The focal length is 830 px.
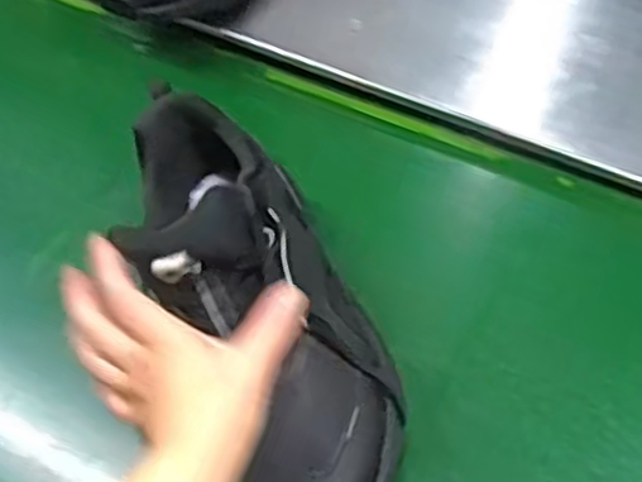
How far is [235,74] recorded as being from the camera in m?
0.85

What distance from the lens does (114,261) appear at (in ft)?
1.46

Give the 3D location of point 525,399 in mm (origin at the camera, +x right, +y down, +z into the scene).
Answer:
(143, 111, 573)

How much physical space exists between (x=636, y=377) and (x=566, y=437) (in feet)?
0.28

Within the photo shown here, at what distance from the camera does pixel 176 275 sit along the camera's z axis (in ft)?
1.49

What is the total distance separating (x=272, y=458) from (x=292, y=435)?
18 mm

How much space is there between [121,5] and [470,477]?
505 millimetres

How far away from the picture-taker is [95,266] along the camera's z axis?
44.2 centimetres

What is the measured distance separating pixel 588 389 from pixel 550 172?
191mm

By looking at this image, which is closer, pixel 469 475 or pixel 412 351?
pixel 469 475

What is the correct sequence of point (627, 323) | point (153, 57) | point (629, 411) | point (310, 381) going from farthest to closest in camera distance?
1. point (153, 57)
2. point (627, 323)
3. point (629, 411)
4. point (310, 381)

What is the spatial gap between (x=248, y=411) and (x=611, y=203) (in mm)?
384

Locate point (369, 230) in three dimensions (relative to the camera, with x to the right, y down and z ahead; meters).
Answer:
(0.051, -0.010, 0.862)

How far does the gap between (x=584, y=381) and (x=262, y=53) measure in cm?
45.3

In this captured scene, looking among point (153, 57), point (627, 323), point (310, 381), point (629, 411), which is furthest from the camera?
point (153, 57)

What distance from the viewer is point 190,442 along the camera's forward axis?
14.75 inches

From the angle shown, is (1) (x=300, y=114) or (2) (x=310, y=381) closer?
(2) (x=310, y=381)

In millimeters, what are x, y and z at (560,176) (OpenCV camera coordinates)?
(197, -53, 679)

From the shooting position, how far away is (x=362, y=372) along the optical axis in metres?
0.50

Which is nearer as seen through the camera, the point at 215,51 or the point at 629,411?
the point at 629,411

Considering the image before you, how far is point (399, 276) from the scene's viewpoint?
82.7 centimetres

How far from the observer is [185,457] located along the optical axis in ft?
1.22

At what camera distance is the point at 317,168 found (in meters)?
0.88
